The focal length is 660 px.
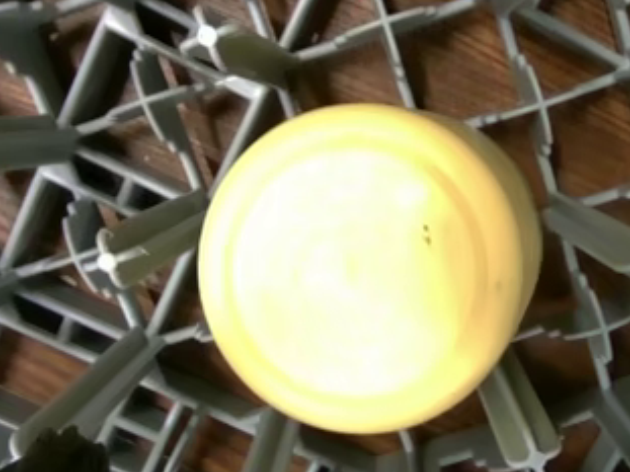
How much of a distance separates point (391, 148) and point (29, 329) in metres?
0.174

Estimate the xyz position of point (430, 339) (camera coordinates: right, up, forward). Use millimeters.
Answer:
(20, -18, 110)

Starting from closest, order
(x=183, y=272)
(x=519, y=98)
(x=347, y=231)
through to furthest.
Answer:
1. (x=347, y=231)
2. (x=519, y=98)
3. (x=183, y=272)

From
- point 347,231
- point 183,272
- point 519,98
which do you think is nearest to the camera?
point 347,231

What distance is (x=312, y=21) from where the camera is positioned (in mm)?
219

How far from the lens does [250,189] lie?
0.114 m

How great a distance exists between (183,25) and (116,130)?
0.041 m

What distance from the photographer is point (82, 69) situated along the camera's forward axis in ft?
0.715

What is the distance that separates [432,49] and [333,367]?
5.53 inches

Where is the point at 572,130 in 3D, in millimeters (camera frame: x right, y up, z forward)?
(89, 36, 216)

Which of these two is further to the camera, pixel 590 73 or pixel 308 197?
pixel 590 73

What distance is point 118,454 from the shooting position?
0.812 feet

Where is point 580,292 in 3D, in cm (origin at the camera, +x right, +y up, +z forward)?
(8.9, -1.9, 21.0)

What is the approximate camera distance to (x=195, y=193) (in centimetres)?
20.7

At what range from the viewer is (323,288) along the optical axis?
0.111m

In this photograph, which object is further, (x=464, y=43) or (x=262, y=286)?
(x=464, y=43)

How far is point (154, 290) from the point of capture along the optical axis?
0.241 meters

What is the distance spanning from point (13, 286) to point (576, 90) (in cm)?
19.2

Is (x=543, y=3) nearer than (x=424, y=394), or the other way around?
(x=424, y=394)

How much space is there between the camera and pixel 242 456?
0.827ft

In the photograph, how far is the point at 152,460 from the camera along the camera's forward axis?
0.240 meters

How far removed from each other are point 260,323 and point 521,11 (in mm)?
143

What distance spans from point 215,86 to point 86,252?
0.064 m
